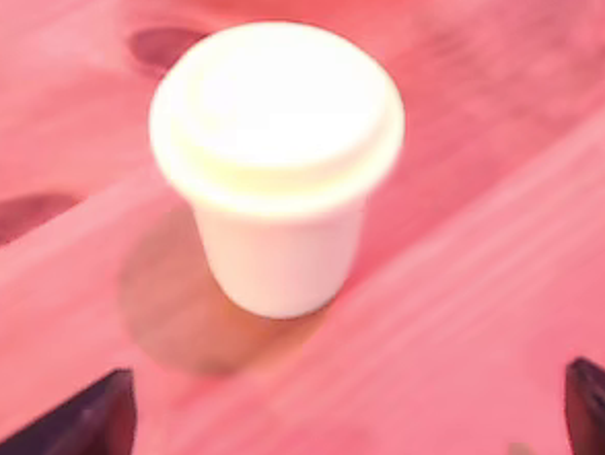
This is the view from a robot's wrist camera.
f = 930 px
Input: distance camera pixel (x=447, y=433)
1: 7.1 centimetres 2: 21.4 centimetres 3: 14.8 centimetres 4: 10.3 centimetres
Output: 3
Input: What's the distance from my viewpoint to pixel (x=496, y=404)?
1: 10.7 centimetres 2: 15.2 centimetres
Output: 2
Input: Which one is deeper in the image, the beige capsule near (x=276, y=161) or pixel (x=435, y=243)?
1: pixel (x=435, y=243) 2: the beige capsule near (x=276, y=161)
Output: 1
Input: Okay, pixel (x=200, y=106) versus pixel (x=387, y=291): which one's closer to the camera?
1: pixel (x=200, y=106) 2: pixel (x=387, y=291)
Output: 1
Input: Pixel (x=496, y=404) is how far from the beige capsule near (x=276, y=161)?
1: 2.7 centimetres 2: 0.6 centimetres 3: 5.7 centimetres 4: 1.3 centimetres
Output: 3
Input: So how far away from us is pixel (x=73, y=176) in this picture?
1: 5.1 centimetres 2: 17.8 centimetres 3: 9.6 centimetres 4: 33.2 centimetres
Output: 2
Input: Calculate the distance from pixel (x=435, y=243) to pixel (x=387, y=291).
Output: 1.4 centimetres
